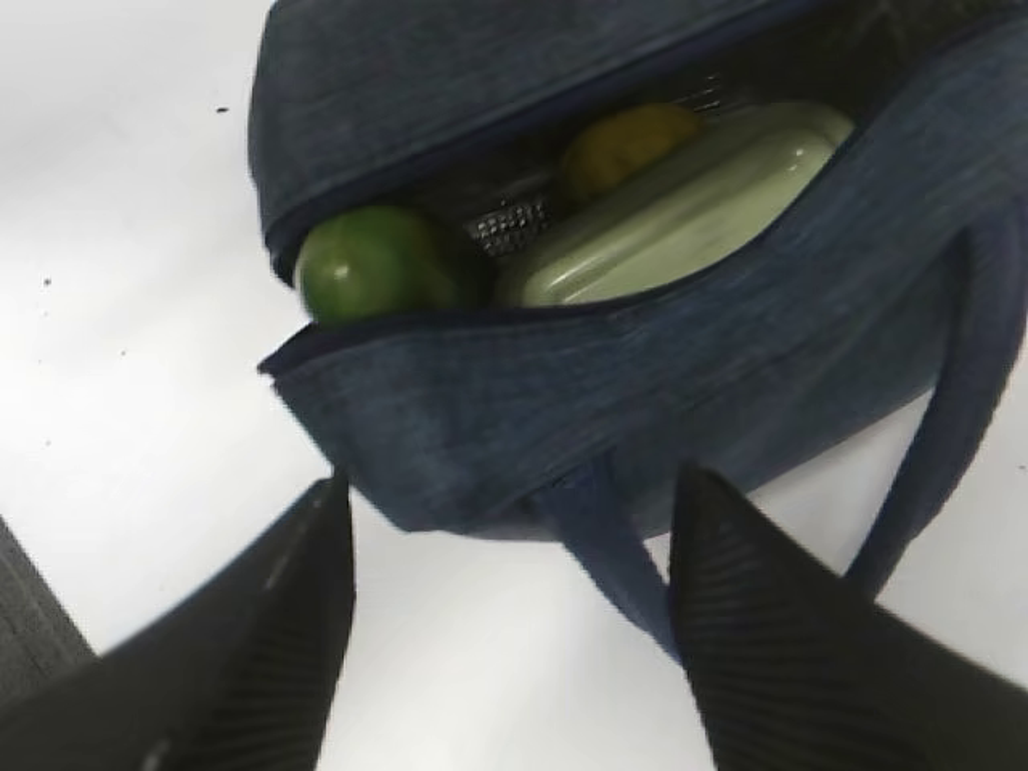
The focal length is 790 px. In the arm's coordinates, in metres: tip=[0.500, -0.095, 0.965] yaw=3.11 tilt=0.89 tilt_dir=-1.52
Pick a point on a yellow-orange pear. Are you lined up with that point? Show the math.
Yellow-orange pear: at (627, 145)
Where the gripper would land if lowered straight down: (553, 653)
Error right in the image ≈ 0.038 m
Error up in the image ≈ 0.188 m
Image right, in the arm's axes = (cos(yaw), sin(yaw)) = (cos(3.11), sin(3.11)) = (-1.000, 0.032)
Image up, in the arm's axes = (-sin(yaw), cos(yaw)) = (-0.032, -1.000)
Move = error right × image right + error up × image up = 0.038 × (-1.000, 0.032) + 0.188 × (-0.032, -1.000) = (-0.044, -0.187) m
Goal = tip + move = (0.500, -0.095) + (-0.044, -0.187) = (0.456, -0.282) m
Length of the move = √((-0.044)² + (-0.187)²) = 0.192 m
Lined up (within 0.02 m)? 0.192 ≥ 0.02, so no
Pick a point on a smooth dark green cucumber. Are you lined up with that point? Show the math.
Smooth dark green cucumber: at (373, 265)
Where the gripper would land if lowered straight down: (553, 653)
Error right in the image ≈ -0.035 m
Error up in the image ≈ 0.072 m
Image right, in the arm's axes = (cos(yaw), sin(yaw)) = (cos(3.11), sin(3.11)) = (-1.000, 0.032)
Image up, in the arm's axes = (-sin(yaw), cos(yaw)) = (-0.032, -1.000)
Move = error right × image right + error up × image up = -0.035 × (-1.000, 0.032) + 0.072 × (-0.032, -1.000) = (0.033, -0.073) m
Goal = tip + move = (0.500, -0.095) + (0.033, -0.073) = (0.533, -0.168) m
Length of the move = √(0.033² + (-0.073)²) = 0.080 m
Lined up (within 0.02 m)? 0.080 ≥ 0.02, so no
